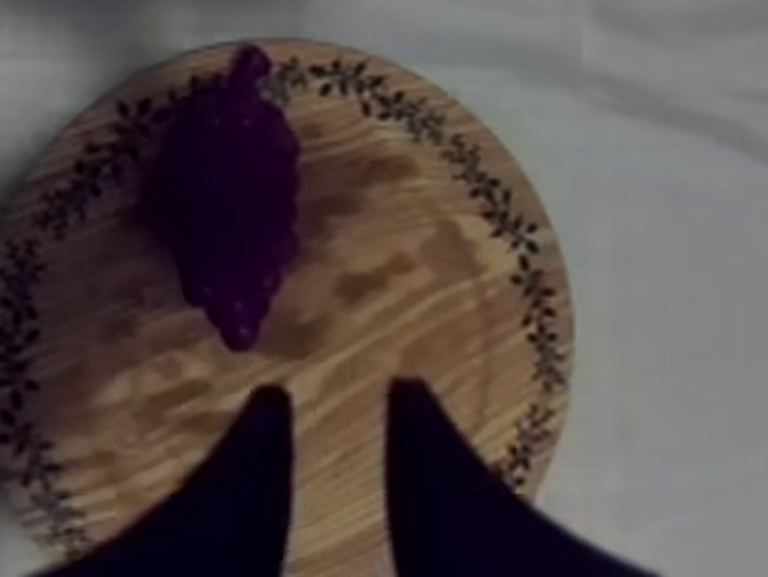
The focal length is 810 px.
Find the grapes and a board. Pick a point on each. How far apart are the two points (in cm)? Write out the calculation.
Grapes: at (229, 213), depth ~ 32.8 cm
Board: at (421, 307), depth ~ 40.7 cm
Offset across the image ~ 9.5 cm
Depth offset = 40.7 - 32.8 = 7.9 cm
Total distance = sqrt(offset across the image**2 + depth offset**2) = sqrt(9.5**2 + 7.9**2) = 12.4 cm
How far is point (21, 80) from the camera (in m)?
0.343
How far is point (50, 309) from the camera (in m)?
0.343
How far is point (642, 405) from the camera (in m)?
0.457
